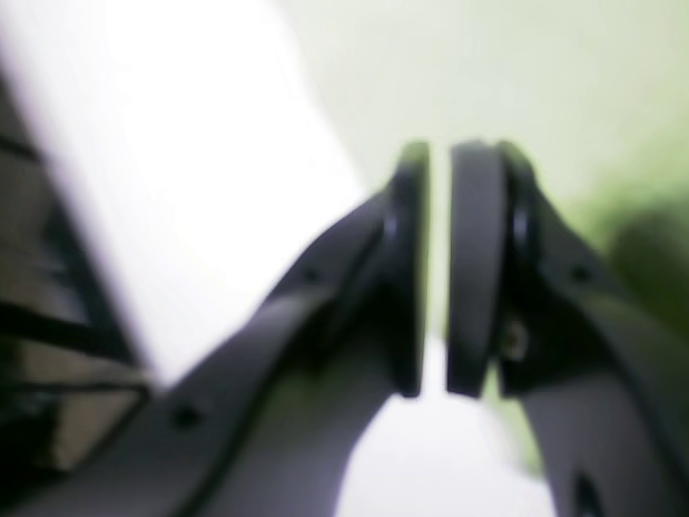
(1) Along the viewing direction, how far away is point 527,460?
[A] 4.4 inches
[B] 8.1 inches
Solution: [B] 8.1 inches
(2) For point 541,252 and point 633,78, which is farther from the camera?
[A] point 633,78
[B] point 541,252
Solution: [A] point 633,78
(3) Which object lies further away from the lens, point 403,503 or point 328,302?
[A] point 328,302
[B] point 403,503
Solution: [B] point 403,503
